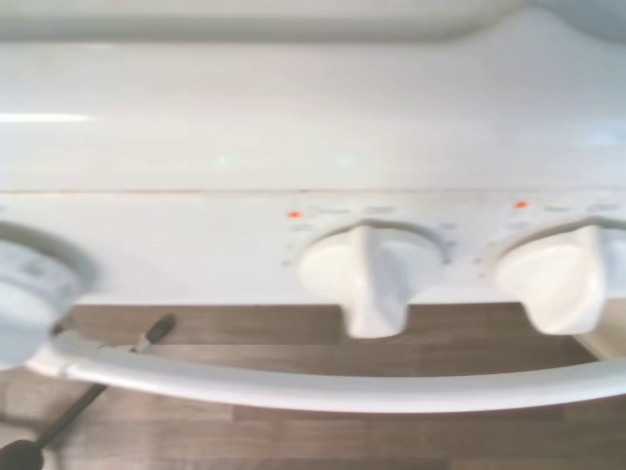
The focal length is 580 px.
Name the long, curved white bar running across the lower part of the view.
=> an oven door handle
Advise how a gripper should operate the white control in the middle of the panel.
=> grip its raised ridge and twist
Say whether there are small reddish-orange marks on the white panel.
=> yes, there are
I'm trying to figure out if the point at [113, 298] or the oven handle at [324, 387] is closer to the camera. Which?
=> The point at [113, 298]
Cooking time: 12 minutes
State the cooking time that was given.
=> 12 minutes
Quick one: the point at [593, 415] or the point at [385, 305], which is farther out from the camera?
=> The point at [593, 415]
